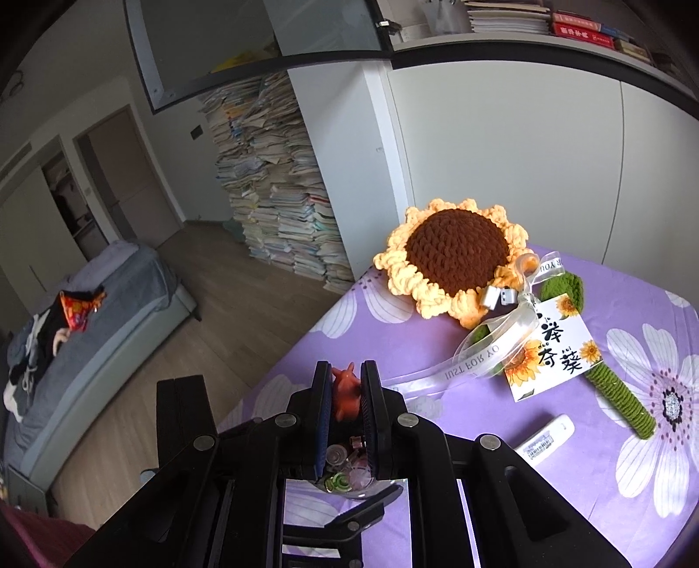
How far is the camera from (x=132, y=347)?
1.024 meters

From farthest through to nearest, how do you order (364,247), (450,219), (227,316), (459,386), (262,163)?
1. (227,316)
2. (262,163)
3. (364,247)
4. (450,219)
5. (459,386)

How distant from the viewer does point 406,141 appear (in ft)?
1.856

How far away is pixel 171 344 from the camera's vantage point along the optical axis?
124.2 centimetres

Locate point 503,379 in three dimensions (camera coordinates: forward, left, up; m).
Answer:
(0.225, -0.153, -0.080)

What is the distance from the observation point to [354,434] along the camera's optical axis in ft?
0.357

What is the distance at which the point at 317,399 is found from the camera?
0.088m

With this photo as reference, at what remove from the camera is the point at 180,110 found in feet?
5.203

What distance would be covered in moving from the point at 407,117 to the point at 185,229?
329.6 cm

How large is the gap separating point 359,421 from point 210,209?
2.891 m

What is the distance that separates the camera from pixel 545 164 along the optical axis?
0.390m

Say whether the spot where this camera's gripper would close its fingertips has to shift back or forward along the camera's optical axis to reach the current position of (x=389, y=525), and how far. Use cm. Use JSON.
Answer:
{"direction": "forward", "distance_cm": 2.9}

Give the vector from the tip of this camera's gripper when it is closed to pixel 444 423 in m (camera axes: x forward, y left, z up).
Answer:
(0.085, -0.087, -0.077)

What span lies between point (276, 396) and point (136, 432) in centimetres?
115.8

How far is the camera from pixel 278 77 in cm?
62.4

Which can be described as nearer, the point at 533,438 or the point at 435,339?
the point at 533,438

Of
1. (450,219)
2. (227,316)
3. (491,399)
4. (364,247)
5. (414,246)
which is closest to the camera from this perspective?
(491,399)

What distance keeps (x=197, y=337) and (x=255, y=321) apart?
36.0cm

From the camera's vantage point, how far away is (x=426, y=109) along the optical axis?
0.473 metres

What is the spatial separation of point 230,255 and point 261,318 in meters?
0.873

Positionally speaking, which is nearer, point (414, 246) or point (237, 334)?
point (414, 246)

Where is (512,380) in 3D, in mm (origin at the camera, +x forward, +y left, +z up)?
(202, -148, -73)

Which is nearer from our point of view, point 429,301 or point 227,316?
point 429,301

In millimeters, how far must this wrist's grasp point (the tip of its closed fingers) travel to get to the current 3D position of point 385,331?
192

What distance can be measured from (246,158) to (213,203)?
1571 mm

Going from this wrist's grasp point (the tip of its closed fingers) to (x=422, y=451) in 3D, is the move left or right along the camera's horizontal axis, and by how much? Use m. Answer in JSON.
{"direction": "right", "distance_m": 0.019}

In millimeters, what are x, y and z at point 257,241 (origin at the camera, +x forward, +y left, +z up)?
(1500, 531, 336)
